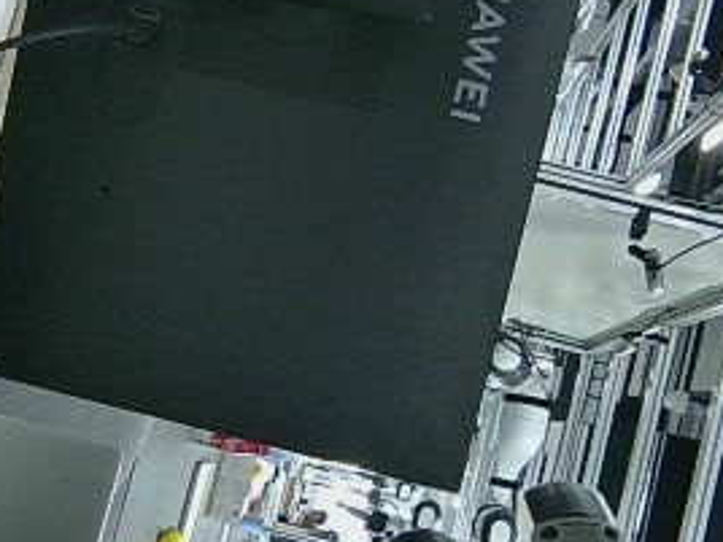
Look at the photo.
Distance from the spot at pixel (31, 535) to the spot at pixel (263, 335) (centimetres)? Return JSON. Answer: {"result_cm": 22.2}
Depth to the spot at pixel (79, 322), please. [centimetres] Return JSON. Answer: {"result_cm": 75.1}
At what distance from the camera does the spot at pixel (476, 395) appear (centimetres)? Return JSON. Answer: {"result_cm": 73.1}
At what distance from the camera does the spot at pixel (263, 314) appear (centimetres)? Return JSON. Answer: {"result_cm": 73.6}
How far is the spot at pixel (31, 535) from where the picture was taken (centimetres)? Return JSON. Answer: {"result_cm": 81.2}
Checking: how far is the spot at pixel (384, 265) from the spot at pixel (79, 322) (centimetres)? Return JSON. Answer: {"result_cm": 18.8}
From the viewpoint of this shot, is the spot at pixel (443, 190) under 30cm away? Return JSON. Answer: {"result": false}
